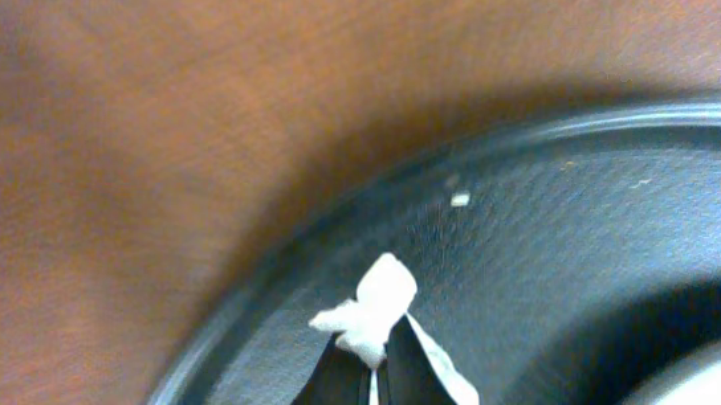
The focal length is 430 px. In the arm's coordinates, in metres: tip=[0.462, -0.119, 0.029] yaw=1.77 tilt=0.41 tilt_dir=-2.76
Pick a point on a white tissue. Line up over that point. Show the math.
White tissue: pixel (365, 318)
Spot straight below the gripper: (384, 276)
Error right in the image ≈ -0.001 m
Error up in the image ≈ 0.006 m (measured in the arm's xy plane; from this camera angle, the point appears below the landing spot)
Image right, in the arm's axes = (cos(yaw), sin(yaw)) = (cos(1.77), sin(1.77)) = (-0.198, 0.980)
Image up, in the arm's axes = (-sin(yaw), cos(yaw)) = (-0.980, -0.198)
Move = error right × image right + error up × image up = -0.001 × (-0.198, 0.980) + 0.006 × (-0.980, -0.198) = (-0.006, -0.002) m
Goal = tip + move = (0.462, -0.119) + (-0.006, -0.002) = (0.456, -0.121) m
Distance to move = √((-0.006)² + (-0.002)²) = 0.006 m
Lined up before moving (within 0.02 m)? 0.006 < 0.02, so yes
